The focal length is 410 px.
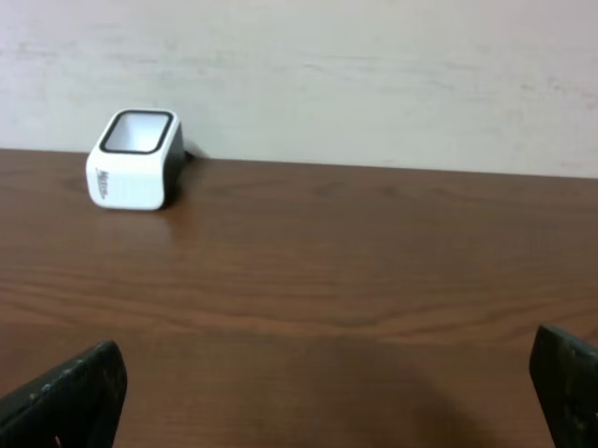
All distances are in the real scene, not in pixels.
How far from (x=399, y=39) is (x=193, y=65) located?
0.266 metres

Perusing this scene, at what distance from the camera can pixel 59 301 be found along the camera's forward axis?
13.66 inches

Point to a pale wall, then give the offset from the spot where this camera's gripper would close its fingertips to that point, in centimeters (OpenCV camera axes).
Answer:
[422, 75], offset (15.8, -22.9, 42.5)

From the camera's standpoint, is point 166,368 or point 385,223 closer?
point 166,368

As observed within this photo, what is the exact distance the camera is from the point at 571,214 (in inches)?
19.67

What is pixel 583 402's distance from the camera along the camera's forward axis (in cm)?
7.5

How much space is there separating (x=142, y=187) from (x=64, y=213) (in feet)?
0.323

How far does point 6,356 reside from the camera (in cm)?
29.9

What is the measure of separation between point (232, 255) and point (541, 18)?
465 mm

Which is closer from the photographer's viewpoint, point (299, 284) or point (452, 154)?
point (299, 284)

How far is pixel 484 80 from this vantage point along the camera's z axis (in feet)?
1.700

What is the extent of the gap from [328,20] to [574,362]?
501mm

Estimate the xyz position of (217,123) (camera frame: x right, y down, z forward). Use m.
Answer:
(-0.114, -0.141, 0.573)

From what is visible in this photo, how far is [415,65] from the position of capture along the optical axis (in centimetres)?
51.4

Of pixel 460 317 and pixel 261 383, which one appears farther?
pixel 460 317

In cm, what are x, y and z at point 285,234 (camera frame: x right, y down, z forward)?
(-1.4, 1.2, 44.4)

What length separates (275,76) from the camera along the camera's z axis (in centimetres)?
53.3

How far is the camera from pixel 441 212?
0.496 m
